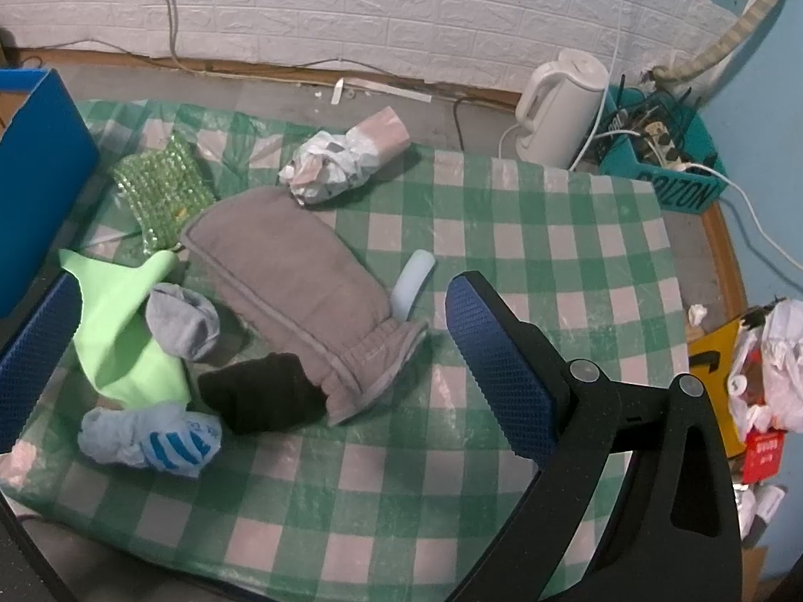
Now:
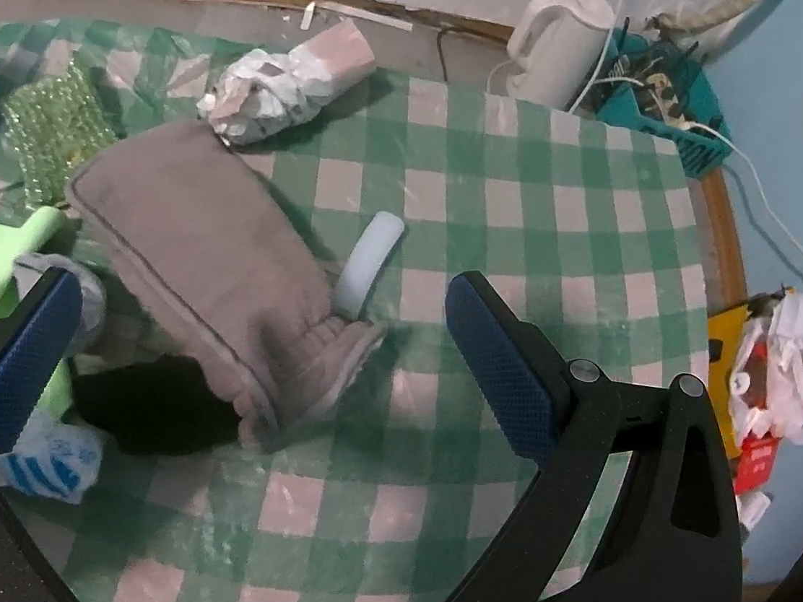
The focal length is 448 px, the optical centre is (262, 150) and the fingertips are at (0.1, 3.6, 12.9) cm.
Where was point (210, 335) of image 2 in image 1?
[307, 335]
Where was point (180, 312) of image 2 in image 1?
[282, 321]
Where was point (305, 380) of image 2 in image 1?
[376, 360]
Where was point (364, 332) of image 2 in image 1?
[412, 326]
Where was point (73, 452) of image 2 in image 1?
[203, 429]
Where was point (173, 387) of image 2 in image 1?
[278, 376]
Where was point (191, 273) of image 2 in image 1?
[288, 294]
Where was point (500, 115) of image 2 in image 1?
[504, 174]
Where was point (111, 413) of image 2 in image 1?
[230, 399]
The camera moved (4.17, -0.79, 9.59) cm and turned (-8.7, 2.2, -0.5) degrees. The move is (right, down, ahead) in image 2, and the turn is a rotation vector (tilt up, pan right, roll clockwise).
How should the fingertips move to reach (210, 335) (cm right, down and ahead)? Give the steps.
Same point in image 1: (307, 335)
Lens distortion: too large to triangulate
Estimated depth ≈ 19.5 cm
Right of the camera ≈ -2.4 cm
Down from the camera ≈ 8.6 cm
Offset = (right, down, depth) − fingertips = (-2.4, 8.6, 19.5) − (0.1, 3.6, 12.9) = (-2.5, 5.0, 6.6) cm
Would the fingertips close on that exact spot? no
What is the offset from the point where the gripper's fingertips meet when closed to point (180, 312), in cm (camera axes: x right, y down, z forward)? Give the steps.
Same point in image 1: (282, 321)
Lens distortion: too large to triangulate
Estimated depth ≈ 20.7 cm
Right of the camera ≈ -4.0 cm
Down from the camera ≈ 8.0 cm
Offset = (right, down, depth) − fingertips = (-4.0, 8.0, 20.7) − (0.1, 3.6, 12.9) = (-4.1, 4.4, 7.8) cm
Would the fingertips close on that exact spot? no
